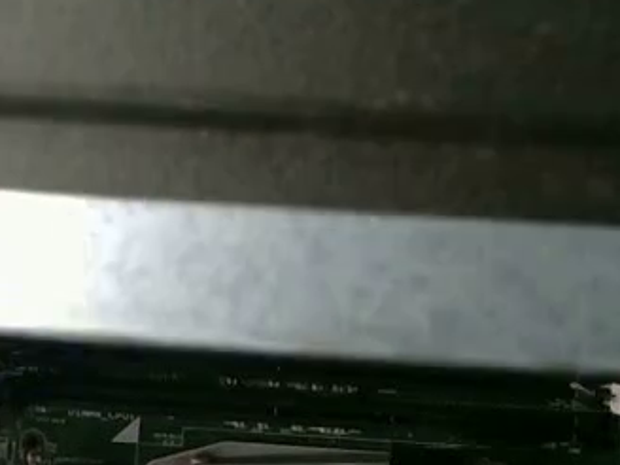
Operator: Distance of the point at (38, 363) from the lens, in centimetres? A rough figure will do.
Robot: 19 cm
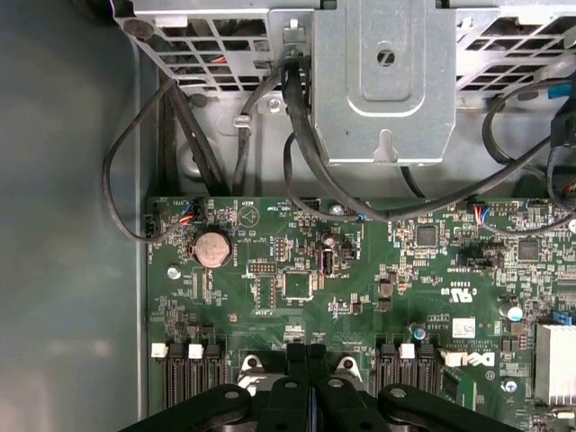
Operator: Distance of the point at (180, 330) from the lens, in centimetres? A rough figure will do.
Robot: 21 cm
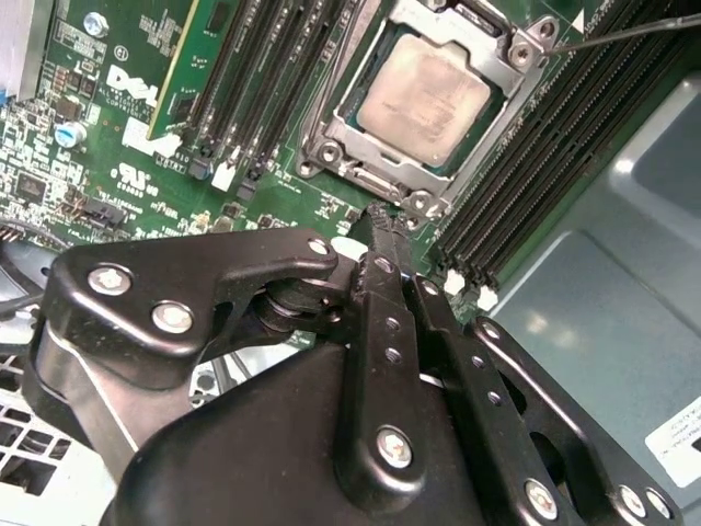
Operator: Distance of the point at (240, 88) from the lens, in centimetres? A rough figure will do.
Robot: 17 cm
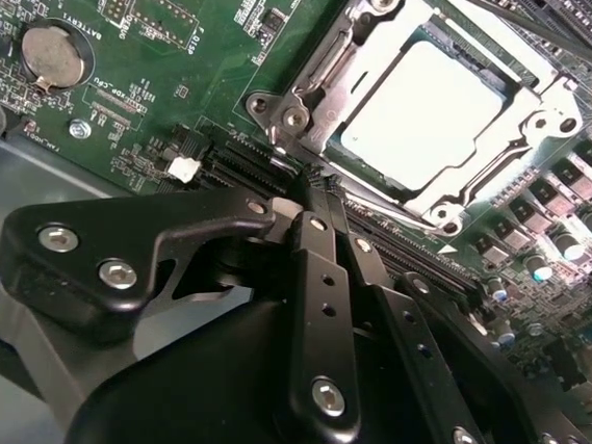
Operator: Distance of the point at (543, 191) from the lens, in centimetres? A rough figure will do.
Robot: 16 cm
